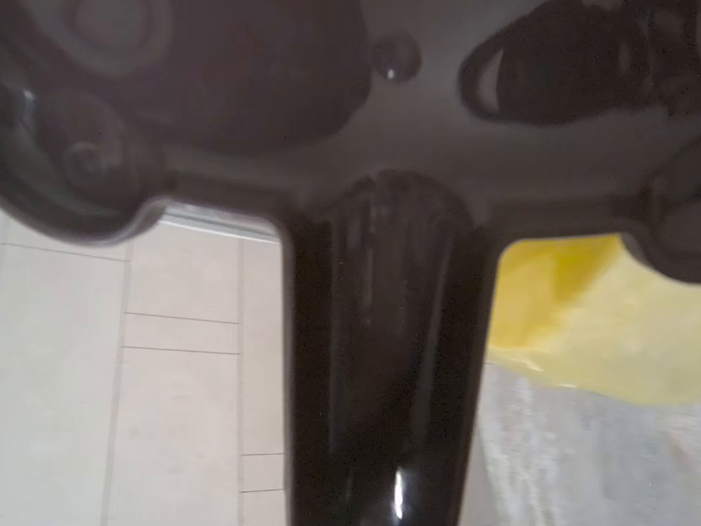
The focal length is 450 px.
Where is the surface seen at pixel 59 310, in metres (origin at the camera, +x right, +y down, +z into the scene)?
(-0.308, 0.049, 0.480)

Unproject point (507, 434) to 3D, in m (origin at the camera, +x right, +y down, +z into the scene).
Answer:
(0.191, 0.197, 0.525)

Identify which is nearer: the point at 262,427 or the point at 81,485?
the point at 81,485

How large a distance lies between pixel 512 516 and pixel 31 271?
59.3 centimetres

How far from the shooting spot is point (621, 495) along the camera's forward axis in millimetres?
397

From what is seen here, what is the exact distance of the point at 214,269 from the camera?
0.580 meters

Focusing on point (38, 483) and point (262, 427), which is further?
point (262, 427)

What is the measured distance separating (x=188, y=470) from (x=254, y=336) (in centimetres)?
16.4

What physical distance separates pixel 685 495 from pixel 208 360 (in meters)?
0.484

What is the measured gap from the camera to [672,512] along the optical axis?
1.174ft

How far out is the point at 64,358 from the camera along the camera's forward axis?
460 millimetres

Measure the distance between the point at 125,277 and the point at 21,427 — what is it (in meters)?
0.178

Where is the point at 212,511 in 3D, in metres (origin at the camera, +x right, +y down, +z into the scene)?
(-0.144, 0.245, 0.449)

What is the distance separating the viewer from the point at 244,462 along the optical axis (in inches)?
19.13

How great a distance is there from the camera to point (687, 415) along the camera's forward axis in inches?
14.31

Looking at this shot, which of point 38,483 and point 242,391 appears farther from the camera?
point 242,391

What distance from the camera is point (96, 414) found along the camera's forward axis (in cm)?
44.8

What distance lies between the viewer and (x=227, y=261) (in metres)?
0.594

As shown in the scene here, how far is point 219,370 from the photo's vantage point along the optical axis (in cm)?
52.2

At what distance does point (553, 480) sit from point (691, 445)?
14.4 cm

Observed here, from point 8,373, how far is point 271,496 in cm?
28.7
